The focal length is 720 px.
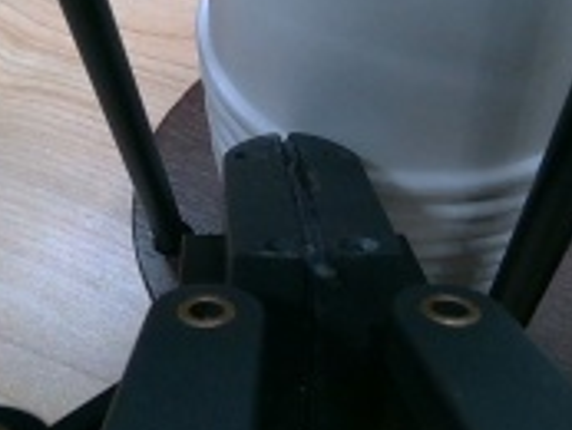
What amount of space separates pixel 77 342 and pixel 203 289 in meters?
0.087

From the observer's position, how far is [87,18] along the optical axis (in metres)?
0.094

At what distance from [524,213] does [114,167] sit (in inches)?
4.79

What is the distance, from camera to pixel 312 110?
0.089 metres

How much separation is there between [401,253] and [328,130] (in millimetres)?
19

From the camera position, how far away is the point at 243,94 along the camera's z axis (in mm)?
95

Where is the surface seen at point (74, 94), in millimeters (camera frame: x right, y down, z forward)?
(-58, -33, 190)

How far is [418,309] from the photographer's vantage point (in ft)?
0.240

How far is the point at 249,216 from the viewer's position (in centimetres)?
8.3

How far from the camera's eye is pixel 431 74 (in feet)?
0.266

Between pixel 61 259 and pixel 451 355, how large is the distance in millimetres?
116

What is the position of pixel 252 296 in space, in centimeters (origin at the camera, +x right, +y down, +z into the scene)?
(-0.4, 0.9, 7.8)

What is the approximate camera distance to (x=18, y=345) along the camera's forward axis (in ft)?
0.493

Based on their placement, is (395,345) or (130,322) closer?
(395,345)

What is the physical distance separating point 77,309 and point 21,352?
0.014 m

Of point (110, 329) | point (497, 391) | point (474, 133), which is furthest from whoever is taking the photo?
point (110, 329)

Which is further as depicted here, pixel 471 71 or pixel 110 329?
pixel 110 329

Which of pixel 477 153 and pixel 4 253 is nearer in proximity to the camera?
pixel 477 153

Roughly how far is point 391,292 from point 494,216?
0.91 inches

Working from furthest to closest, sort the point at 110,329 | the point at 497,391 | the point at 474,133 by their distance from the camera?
1. the point at 110,329
2. the point at 474,133
3. the point at 497,391

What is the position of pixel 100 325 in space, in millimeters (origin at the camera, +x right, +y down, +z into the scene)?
(-40, 24, 153)

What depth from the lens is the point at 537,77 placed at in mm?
79

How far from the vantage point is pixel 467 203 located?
91 millimetres
